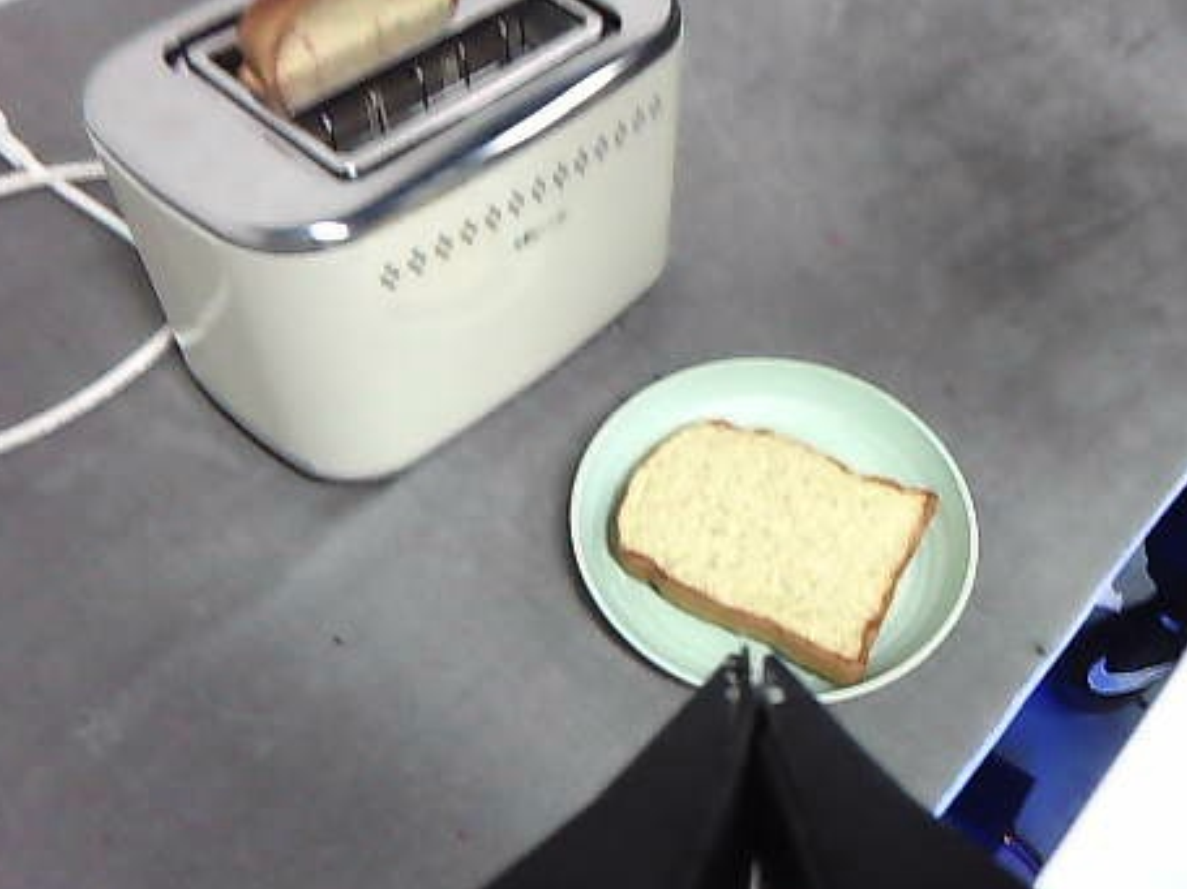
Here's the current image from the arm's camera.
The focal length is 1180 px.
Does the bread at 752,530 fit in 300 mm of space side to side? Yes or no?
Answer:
yes
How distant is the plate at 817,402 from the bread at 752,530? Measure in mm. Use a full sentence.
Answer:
From the bread at 752,530 to the plate at 817,402 it is 95 mm.
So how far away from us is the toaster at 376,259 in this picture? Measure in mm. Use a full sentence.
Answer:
The distance from the camera to the toaster at 376,259 comes out to 465 mm.
